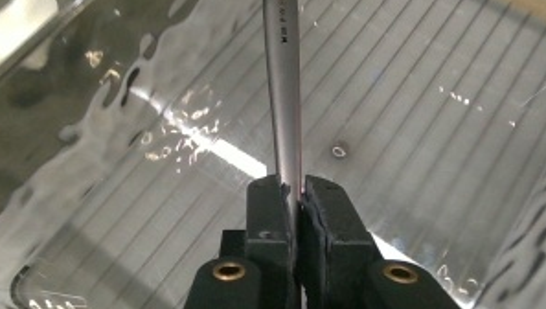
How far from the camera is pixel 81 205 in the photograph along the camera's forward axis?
0.16 m

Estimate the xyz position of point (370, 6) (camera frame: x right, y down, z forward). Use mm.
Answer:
(48, -73, 205)

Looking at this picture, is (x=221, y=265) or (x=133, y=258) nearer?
(x=221, y=265)

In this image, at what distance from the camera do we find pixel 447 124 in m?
0.18

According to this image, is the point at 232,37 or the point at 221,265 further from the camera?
the point at 232,37

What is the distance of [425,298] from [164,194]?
12.4 centimetres

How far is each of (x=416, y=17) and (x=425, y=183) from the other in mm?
86

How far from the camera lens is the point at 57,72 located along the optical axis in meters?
0.12

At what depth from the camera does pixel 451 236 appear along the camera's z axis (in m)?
0.16

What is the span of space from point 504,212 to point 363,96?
75 millimetres

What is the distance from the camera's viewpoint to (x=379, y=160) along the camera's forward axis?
0.567 feet

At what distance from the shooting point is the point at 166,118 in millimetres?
178

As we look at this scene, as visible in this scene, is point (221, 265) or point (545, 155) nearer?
point (221, 265)

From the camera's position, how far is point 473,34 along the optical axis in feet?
0.65

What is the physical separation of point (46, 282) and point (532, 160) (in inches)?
8.09

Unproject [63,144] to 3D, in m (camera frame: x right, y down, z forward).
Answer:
(-0.074, -0.004, 0.137)

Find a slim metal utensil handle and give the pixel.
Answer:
(284, 68)

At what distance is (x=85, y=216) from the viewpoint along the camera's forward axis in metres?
0.16
